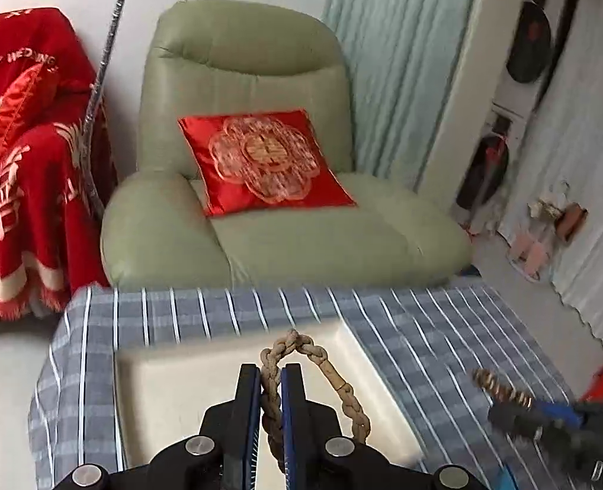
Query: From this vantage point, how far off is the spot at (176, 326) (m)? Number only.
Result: 0.435
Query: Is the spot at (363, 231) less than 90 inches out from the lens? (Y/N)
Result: Y
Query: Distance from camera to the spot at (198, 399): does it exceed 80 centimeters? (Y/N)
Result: N
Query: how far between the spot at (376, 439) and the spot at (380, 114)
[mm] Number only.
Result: 1207
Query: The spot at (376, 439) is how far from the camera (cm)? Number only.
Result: 35.9
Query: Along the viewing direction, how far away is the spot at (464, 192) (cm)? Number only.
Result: 175.0
